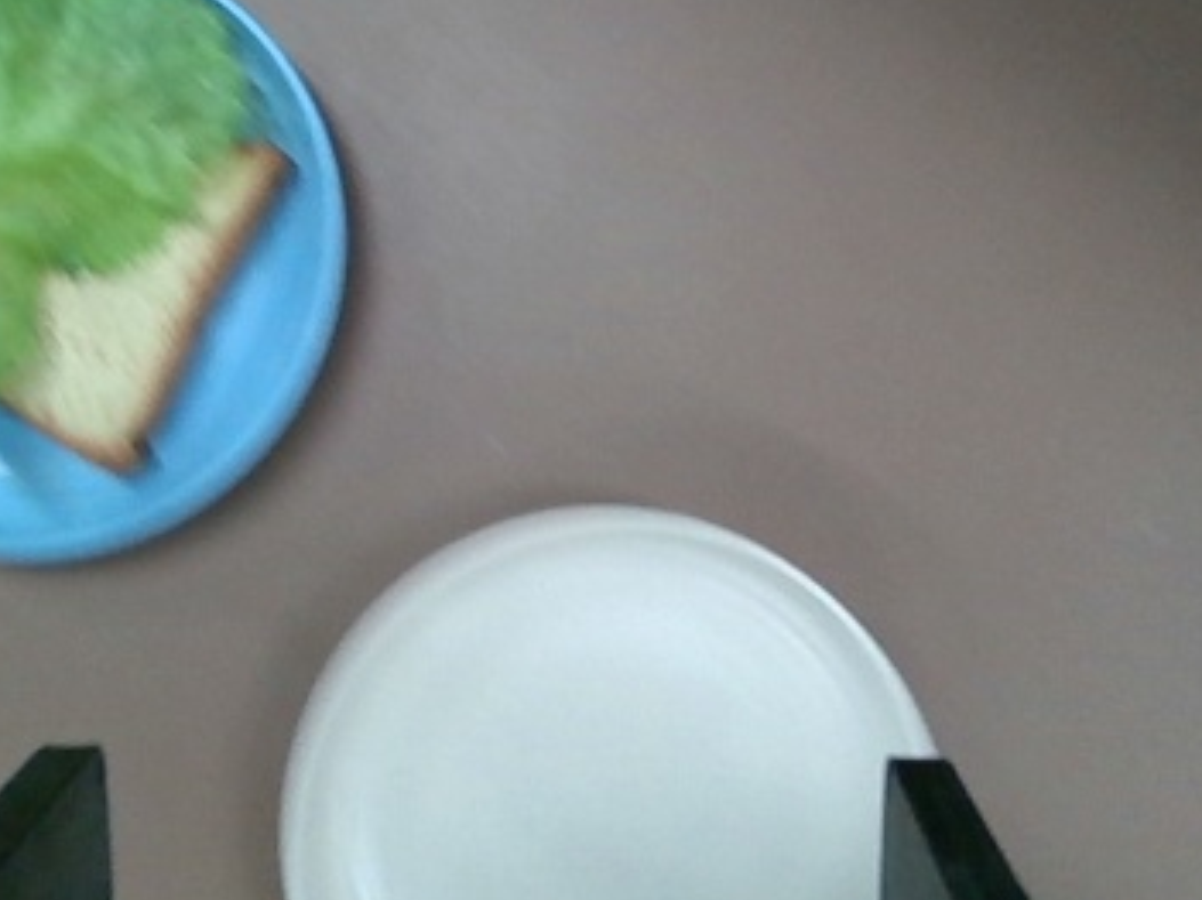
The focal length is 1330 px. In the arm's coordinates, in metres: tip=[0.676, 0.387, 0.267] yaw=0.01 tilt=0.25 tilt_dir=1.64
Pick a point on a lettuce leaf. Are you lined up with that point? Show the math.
Lettuce leaf: at (49, 128)
Going straight down, the gripper lands at: (566, 600)
Error right in the picture ≈ -0.150 m
Error up in the picture ≈ 0.143 m
Picture right, in the arm's axes = (cos(yaw), sin(yaw)) = (cos(0.01), sin(0.01)) = (1.000, 0.010)
Picture up, in the arm's axes = (-sin(yaw), cos(yaw)) = (-0.010, 1.000)
Move = error right × picture right + error up × picture up = -0.150 × (1.000, 0.010) + 0.143 × (-0.010, 1.000) = (-0.151, 0.141) m
Goal = tip + move = (0.676, 0.387) + (-0.151, 0.141) = (0.525, 0.528) m
Length of the move = √((-0.151)² + 0.141²) = 0.207 m
Lined up (within 0.02 m)? 0.207 ≥ 0.02, so no
